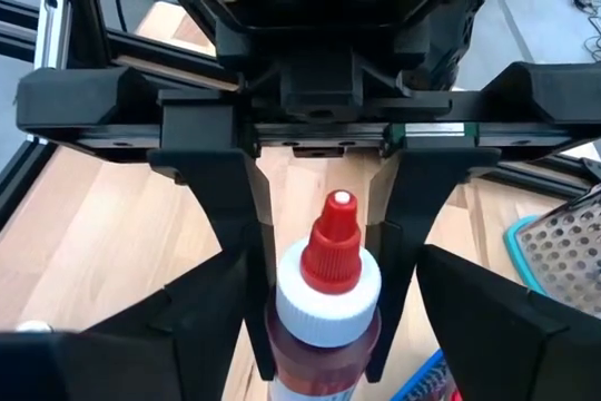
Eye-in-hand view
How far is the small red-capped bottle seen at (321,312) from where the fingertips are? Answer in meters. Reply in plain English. The Euclidean distance from the gripper fingertips to the small red-capped bottle seen at (321,312) is 0.027 meters.
